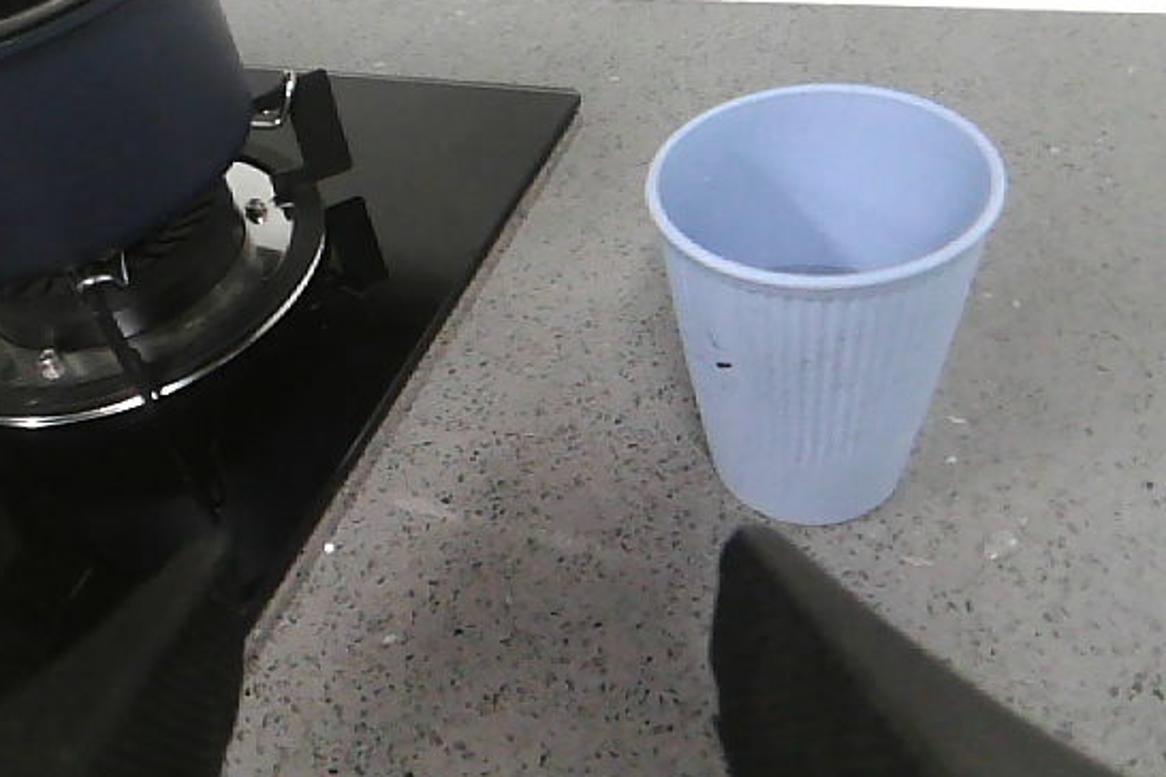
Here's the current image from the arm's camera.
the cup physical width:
3.0 inches
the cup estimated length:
4.7 inches
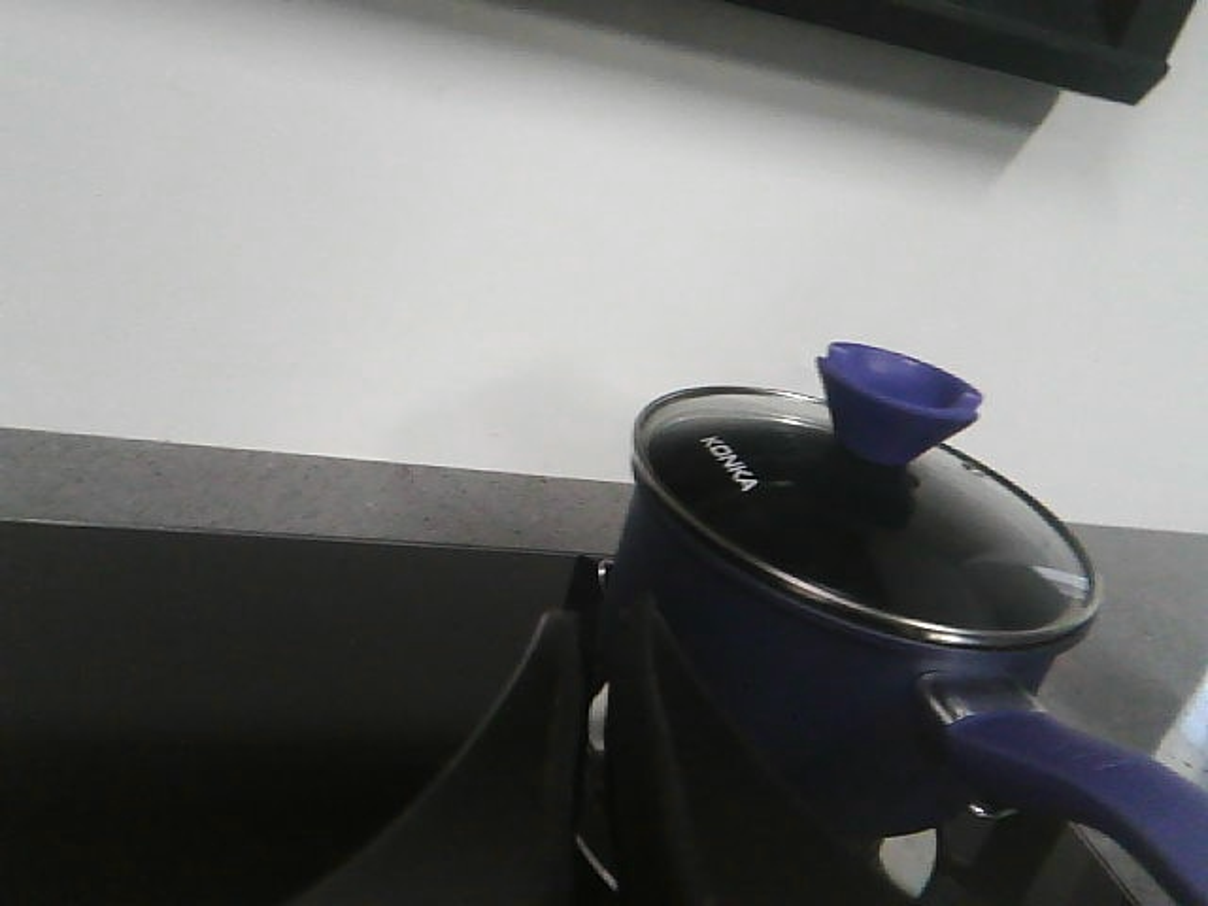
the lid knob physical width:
1.7 inches
